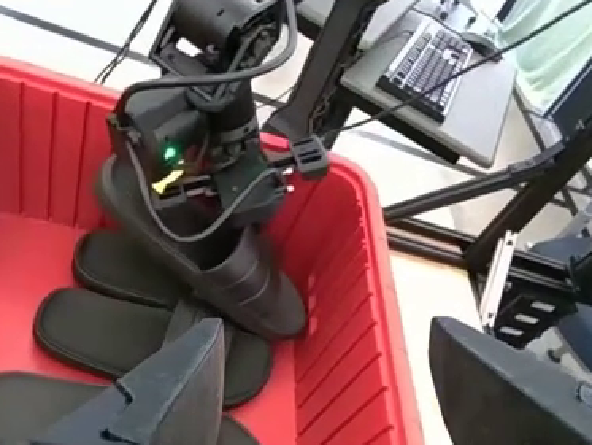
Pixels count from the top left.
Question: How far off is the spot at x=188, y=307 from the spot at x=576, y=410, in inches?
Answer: 20.1 in.

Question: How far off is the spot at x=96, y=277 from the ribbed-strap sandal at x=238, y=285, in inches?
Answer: 6.6 in.

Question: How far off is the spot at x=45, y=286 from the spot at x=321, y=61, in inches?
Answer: 16.6 in.

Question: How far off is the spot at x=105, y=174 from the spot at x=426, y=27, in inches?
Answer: 45.2 in.

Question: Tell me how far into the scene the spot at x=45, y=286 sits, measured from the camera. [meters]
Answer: 0.563 m.

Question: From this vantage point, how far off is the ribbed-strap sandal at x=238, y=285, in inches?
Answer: 20.7 in.

